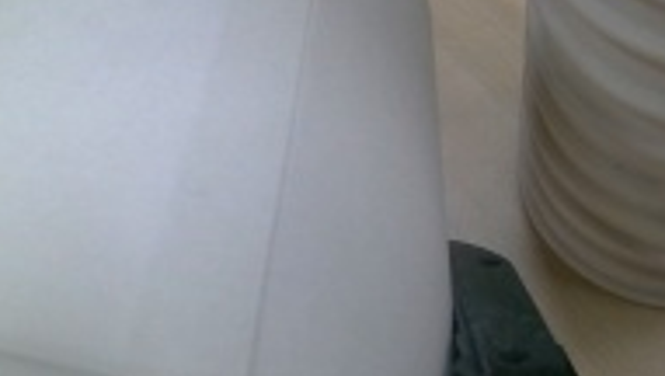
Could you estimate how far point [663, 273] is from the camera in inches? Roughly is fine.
It's roughly 7 in from the lens.
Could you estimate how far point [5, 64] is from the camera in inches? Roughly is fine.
It's roughly 3 in from the lens.
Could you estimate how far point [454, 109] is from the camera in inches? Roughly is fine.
It's roughly 9 in from the lens.
